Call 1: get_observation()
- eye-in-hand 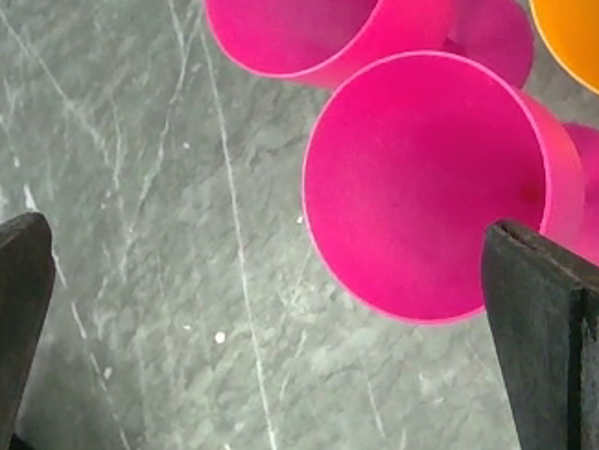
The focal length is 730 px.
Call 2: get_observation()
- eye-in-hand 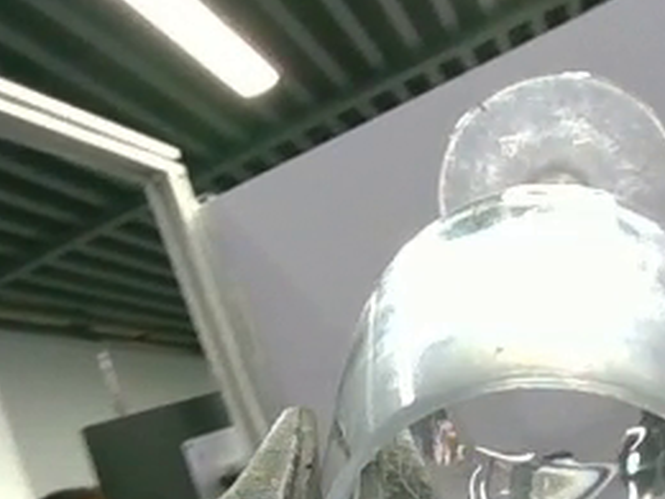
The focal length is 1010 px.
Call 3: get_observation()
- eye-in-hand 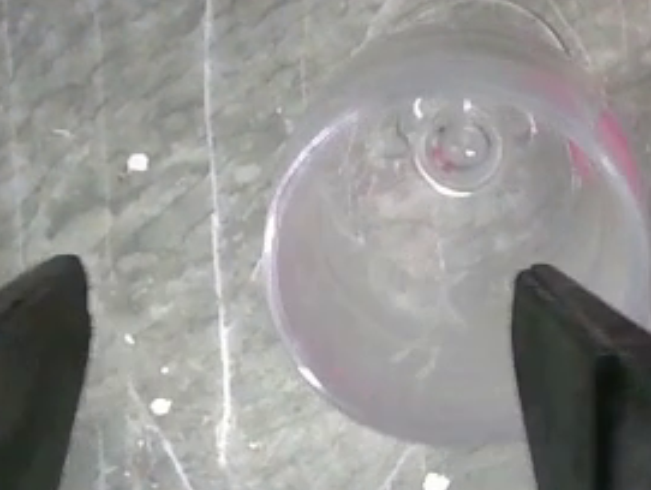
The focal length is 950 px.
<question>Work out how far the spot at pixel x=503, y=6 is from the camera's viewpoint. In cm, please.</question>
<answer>Estimated at 29.7 centimetres.</answer>
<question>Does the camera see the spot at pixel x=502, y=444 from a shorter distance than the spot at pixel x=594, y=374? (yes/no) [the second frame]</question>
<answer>No.</answer>
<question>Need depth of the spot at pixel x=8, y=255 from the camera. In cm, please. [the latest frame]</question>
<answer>That's 35.5 centimetres.</answer>
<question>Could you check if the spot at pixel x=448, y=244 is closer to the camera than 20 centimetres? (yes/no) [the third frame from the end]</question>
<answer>No.</answer>
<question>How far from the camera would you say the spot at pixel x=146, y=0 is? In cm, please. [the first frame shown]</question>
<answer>52.0 centimetres, roughly.</answer>
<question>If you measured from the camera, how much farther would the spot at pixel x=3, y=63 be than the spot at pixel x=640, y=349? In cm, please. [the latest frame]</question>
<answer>It's 22.6 centimetres farther away.</answer>
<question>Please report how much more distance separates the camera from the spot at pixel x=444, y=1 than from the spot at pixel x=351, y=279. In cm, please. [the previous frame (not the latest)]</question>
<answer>275.8 centimetres, approximately.</answer>
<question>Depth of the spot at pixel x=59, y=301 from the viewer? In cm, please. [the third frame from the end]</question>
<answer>Estimated at 56.8 centimetres.</answer>
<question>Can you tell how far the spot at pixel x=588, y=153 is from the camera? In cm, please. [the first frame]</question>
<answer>34.3 centimetres from the camera.</answer>
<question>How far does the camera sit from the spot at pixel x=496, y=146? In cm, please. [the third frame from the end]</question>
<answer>I'd estimate 28.7 centimetres.</answer>
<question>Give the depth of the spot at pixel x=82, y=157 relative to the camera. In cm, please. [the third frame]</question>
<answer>Roughly 33.8 centimetres from the viewpoint.</answer>
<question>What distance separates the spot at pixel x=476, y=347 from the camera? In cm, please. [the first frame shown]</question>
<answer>Roughly 38.1 centimetres.</answer>
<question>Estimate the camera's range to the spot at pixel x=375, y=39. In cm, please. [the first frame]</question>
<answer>Maybe 23.8 centimetres.</answer>
